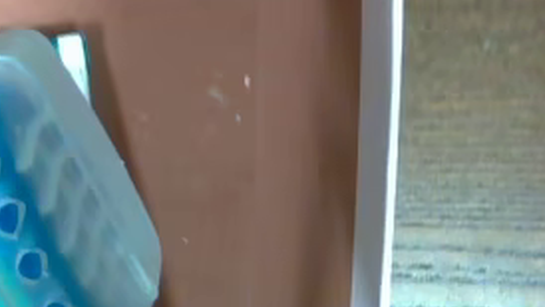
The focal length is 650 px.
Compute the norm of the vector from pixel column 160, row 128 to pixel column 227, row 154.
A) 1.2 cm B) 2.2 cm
B
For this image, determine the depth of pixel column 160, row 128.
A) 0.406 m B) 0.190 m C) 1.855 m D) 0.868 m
B
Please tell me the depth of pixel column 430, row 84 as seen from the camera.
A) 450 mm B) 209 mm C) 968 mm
B
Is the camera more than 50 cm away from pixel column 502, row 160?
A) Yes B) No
B
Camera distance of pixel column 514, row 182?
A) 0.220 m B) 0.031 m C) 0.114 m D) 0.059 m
A
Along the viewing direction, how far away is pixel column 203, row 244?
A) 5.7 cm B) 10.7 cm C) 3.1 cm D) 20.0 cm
D
